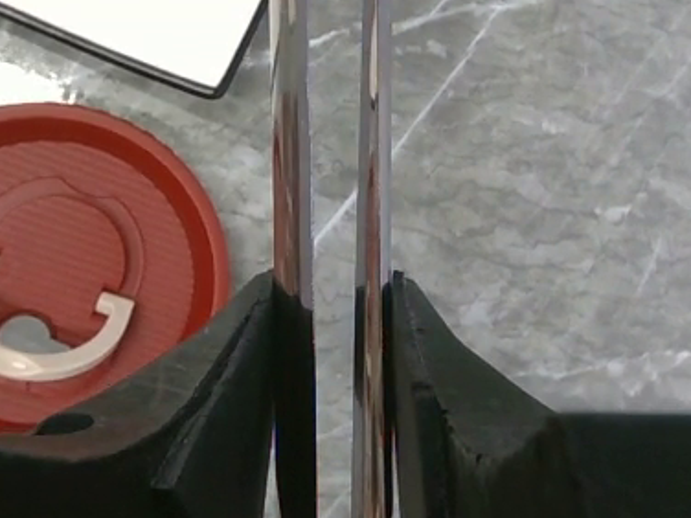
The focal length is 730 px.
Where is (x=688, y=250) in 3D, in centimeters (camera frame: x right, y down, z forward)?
(15.3, -0.4, 31.8)

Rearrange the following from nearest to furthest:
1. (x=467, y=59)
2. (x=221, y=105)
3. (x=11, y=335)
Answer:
(x=11, y=335)
(x=221, y=105)
(x=467, y=59)

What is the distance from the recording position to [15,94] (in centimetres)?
23.9

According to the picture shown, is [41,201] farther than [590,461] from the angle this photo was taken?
Yes

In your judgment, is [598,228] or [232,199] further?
[598,228]

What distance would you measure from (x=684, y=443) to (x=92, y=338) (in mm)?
223

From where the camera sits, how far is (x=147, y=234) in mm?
242

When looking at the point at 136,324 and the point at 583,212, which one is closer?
the point at 136,324

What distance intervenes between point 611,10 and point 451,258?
129 millimetres

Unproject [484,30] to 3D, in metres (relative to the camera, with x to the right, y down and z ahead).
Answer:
(0.056, -0.092, 0.284)

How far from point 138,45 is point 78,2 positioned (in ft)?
0.077

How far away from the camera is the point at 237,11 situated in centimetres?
23.8

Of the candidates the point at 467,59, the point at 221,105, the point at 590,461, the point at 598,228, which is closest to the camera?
the point at 590,461

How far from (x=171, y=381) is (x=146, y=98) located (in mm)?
180

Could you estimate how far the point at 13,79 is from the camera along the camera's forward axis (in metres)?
0.239

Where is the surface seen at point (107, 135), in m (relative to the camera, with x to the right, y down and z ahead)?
(-0.077, -0.040, 0.232)

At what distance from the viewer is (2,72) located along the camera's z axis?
0.237 metres

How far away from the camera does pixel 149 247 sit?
243 millimetres

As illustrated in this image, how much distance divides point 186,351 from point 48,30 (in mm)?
164

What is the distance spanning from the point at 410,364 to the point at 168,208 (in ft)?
0.540

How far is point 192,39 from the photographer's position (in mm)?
233

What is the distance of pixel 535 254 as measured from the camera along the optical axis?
0.297 meters

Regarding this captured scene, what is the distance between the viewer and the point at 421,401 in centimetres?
8.5
